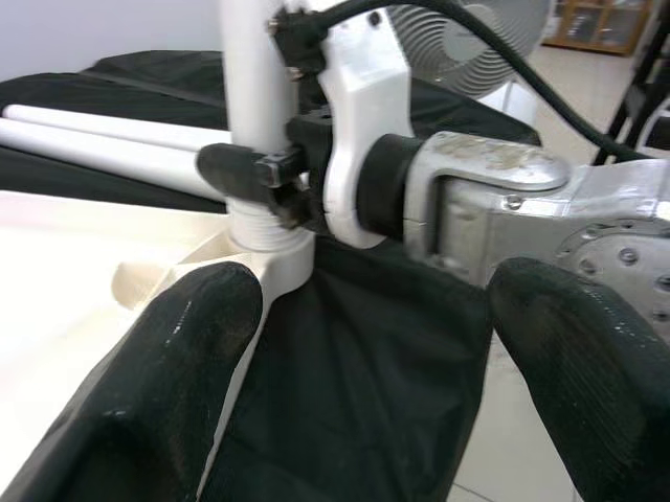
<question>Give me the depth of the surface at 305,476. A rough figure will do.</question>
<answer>About 8 inches.</answer>
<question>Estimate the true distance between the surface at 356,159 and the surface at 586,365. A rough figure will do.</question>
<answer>~5 inches</answer>
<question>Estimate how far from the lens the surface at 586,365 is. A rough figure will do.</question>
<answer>3 inches.</answer>
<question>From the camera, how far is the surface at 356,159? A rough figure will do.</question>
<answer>Looks like 7 inches.</answer>
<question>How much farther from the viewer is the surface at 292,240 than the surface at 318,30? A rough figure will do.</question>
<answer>The surface at 292,240 is 5 inches farther back.</answer>
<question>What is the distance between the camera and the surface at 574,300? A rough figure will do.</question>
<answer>Around 3 inches.</answer>
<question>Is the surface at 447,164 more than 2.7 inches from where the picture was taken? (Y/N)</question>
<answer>Y</answer>
